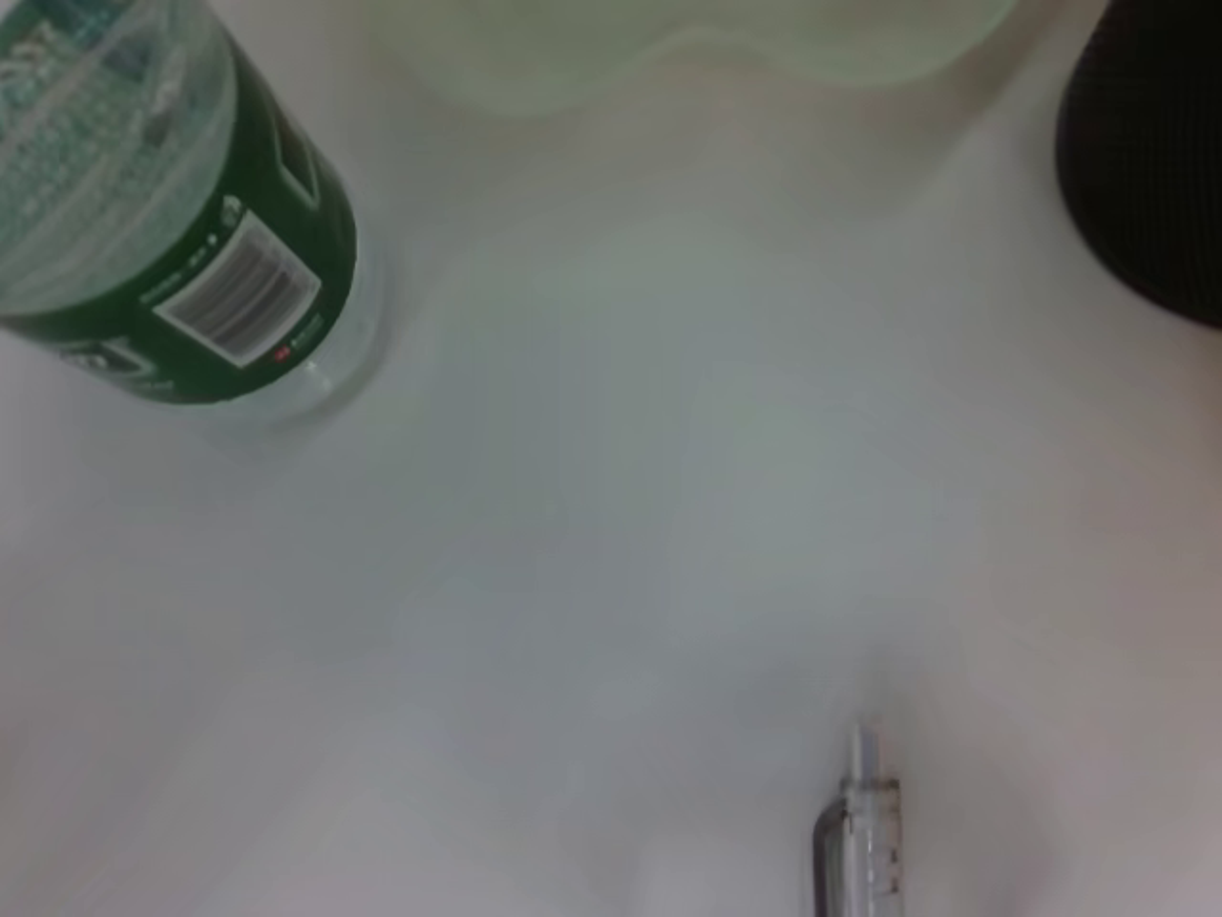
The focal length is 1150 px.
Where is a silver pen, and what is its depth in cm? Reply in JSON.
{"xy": [854, 851], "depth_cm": 20.9}
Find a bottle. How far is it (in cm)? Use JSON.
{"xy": [153, 213], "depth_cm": 15.9}
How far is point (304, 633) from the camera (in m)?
0.229
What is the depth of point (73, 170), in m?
0.147
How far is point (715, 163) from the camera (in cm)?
24.5
